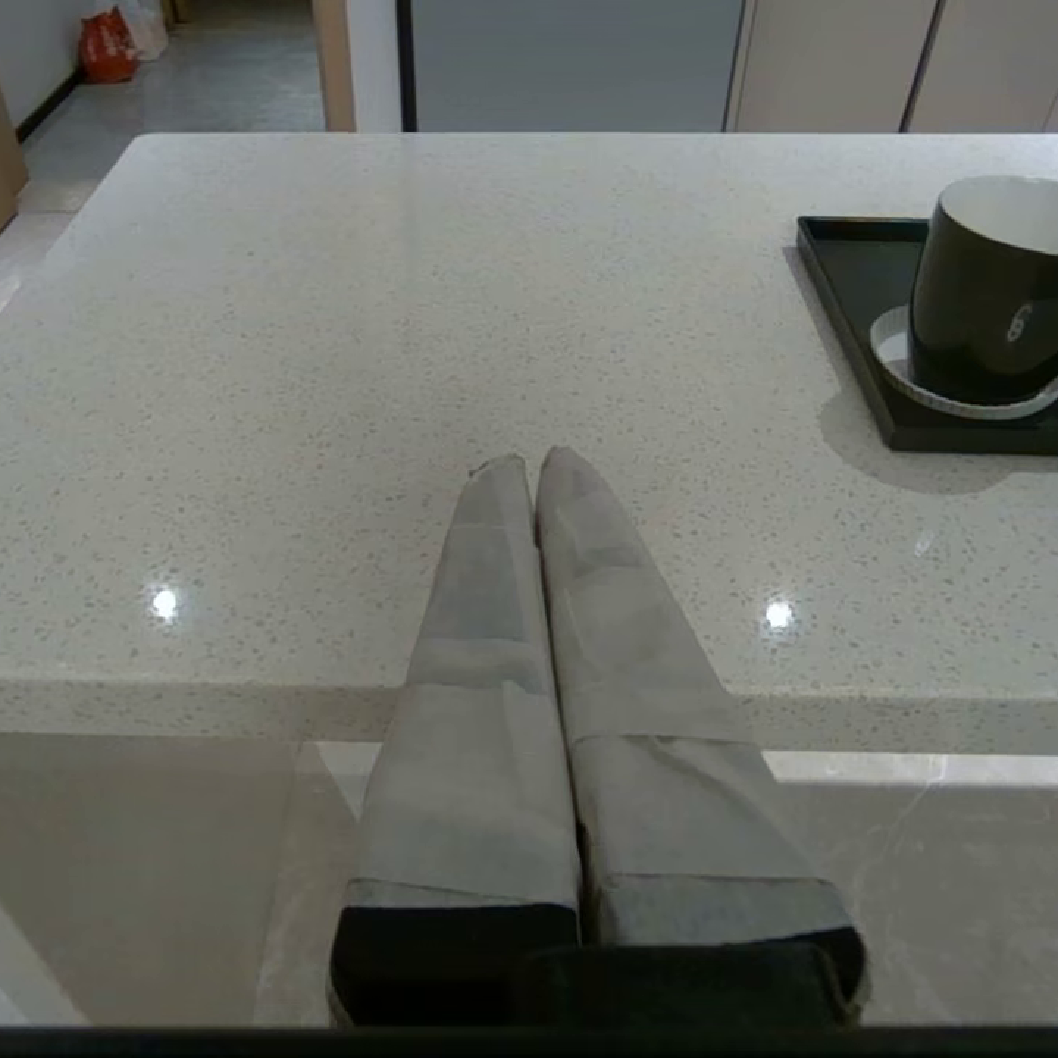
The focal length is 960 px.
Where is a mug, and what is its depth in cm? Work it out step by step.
Position in the image: (1033, 240)
Opposite edges: (989, 402), (1053, 181)
Apparent size = sqrt((1053 - 989)^2 + (402 - 181)^2) = 230 px
True size ≈ 11.4 cm
Distance from the camera = focal length * true size / apparent size = 960 * 11.4 / 230 = 47.6 cm
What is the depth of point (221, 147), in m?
0.794
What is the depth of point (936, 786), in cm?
121.0
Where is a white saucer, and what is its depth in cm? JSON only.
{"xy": [889, 328], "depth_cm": 53.8}
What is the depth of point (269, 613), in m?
0.396
